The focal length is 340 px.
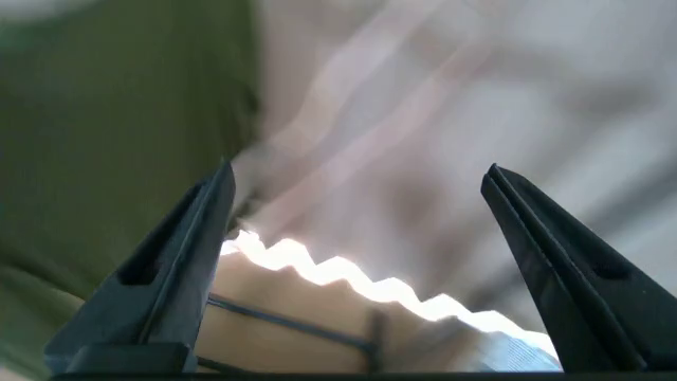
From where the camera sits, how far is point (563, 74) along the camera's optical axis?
541 mm

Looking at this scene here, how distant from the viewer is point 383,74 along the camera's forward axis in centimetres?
60.2

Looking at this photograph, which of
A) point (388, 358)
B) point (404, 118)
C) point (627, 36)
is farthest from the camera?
point (388, 358)

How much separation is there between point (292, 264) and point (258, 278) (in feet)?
0.376

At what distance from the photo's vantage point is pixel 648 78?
53.0 centimetres

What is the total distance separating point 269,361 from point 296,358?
0.249ft

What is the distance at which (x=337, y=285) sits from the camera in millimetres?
1101

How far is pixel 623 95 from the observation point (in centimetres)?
56.0

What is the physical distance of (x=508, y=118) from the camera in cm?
62.8

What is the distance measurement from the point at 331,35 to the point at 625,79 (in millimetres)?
471

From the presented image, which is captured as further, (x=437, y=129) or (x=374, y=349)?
(x=374, y=349)

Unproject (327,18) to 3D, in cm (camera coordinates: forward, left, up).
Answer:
(52.0, 1.4, 26.7)

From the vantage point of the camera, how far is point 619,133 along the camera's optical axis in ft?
2.035

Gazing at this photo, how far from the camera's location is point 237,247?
3.605 ft

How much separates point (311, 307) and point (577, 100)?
2.765ft

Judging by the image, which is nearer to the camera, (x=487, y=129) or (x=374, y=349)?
(x=487, y=129)

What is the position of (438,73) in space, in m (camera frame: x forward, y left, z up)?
(0.579, -0.172, 0.203)

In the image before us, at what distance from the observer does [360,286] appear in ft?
3.656

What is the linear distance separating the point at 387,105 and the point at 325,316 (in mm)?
676

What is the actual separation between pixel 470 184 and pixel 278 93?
0.473 meters

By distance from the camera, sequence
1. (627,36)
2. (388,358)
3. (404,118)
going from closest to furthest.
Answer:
1. (627,36)
2. (404,118)
3. (388,358)

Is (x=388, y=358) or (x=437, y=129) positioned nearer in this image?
(x=437, y=129)

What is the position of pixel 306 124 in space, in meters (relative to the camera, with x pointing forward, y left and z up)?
(0.712, 0.063, 0.143)
